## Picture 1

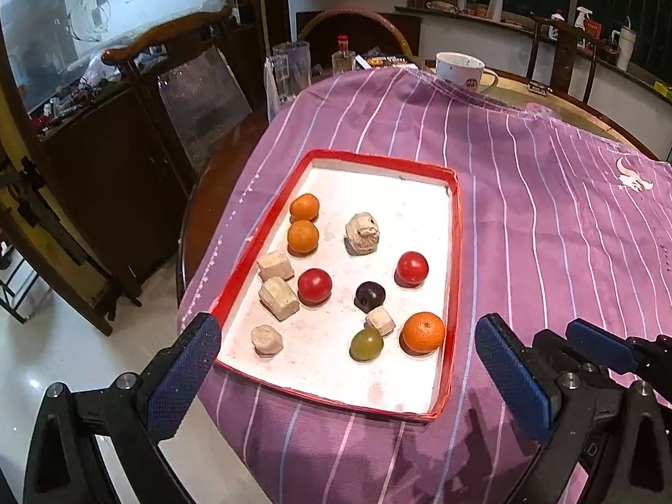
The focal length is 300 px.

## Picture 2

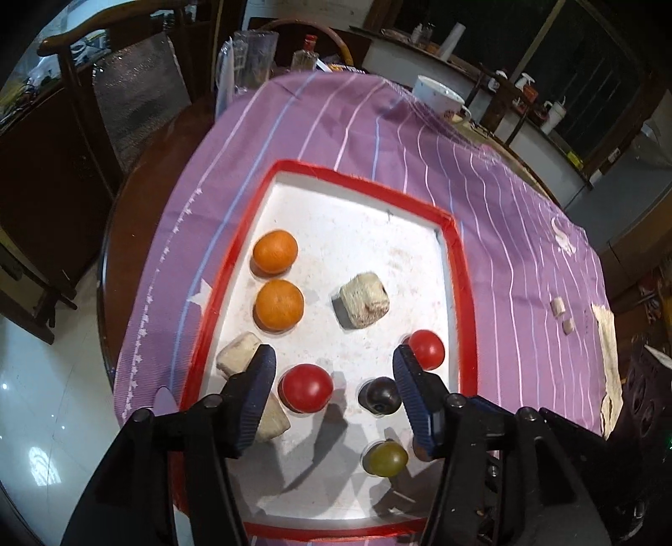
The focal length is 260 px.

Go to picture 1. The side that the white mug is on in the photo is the right.
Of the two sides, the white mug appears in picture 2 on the right.
